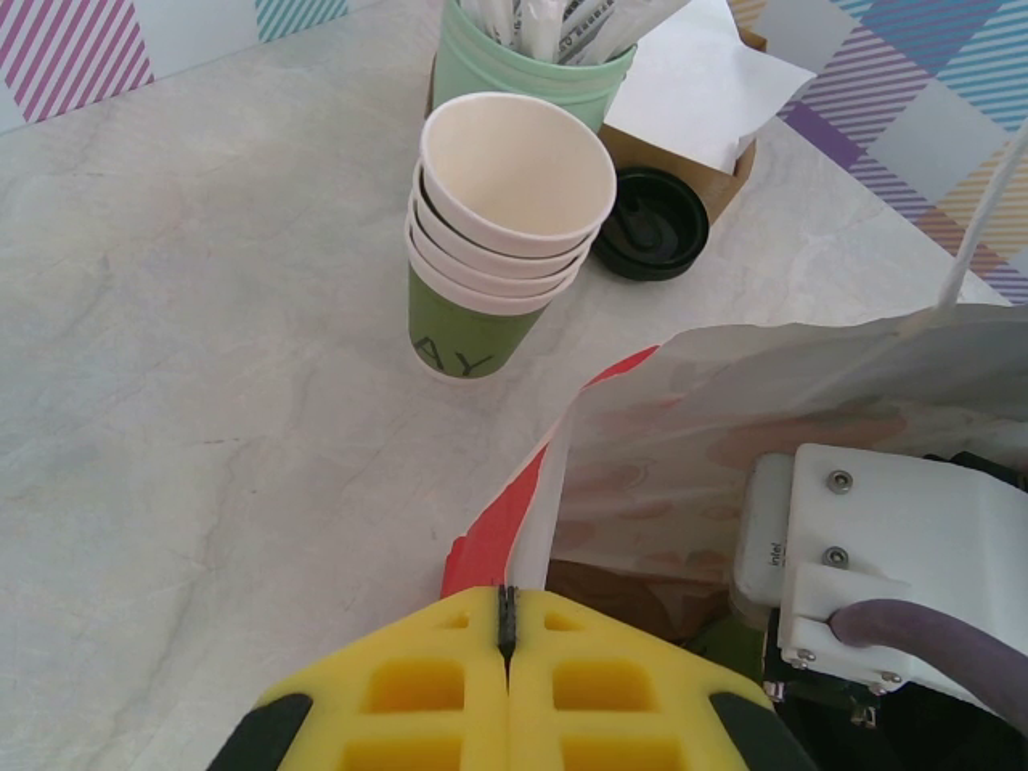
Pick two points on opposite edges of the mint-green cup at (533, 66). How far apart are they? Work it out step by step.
Real span ≈ 10.1 cm
Endpoints: (438, 52), (623, 80)
Apparent span = √((623 − 438)² + (80 − 52)²) = 187 px
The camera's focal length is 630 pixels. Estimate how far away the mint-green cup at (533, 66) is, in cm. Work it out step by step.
Depth = focal length × real span ÷ apparent span = 630 × 10.1 ÷ 187 = 34.0 cm
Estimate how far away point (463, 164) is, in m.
0.298
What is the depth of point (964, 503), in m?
0.146
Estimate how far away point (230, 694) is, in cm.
29.0
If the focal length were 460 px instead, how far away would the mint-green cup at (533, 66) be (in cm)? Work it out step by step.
Depth = focal length × real span ÷ apparent span = 460 × 10.1 ÷ 187 = 24.8 cm
